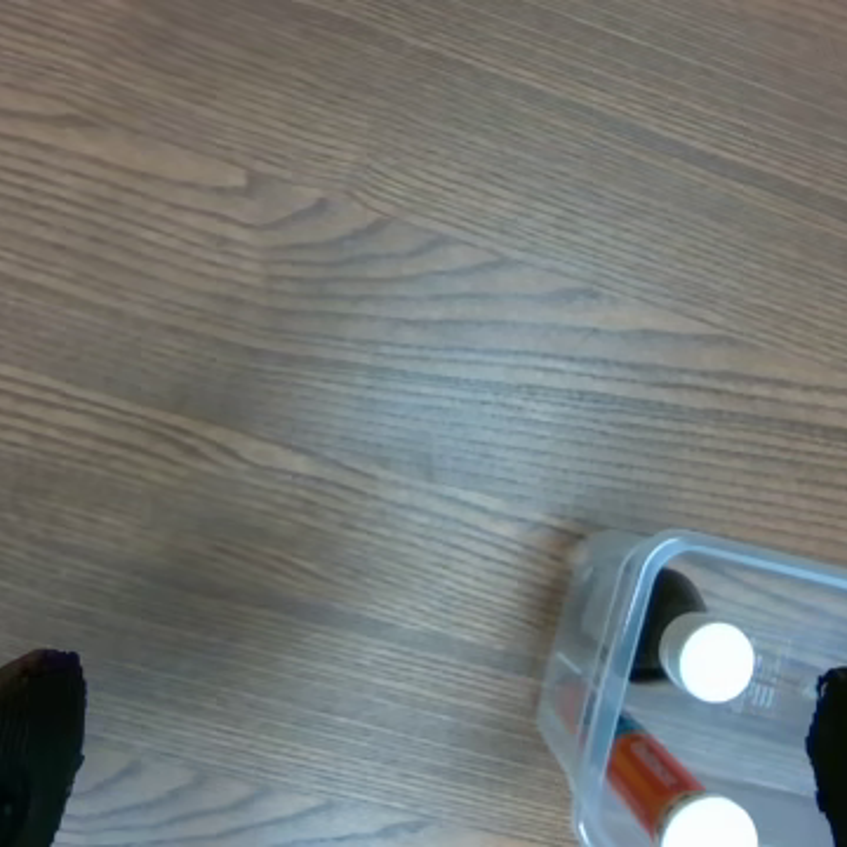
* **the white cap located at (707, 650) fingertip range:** 8in
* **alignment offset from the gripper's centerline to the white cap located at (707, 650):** right 4in, down 5in
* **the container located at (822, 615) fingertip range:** 15in
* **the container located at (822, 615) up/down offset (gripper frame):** down 8in
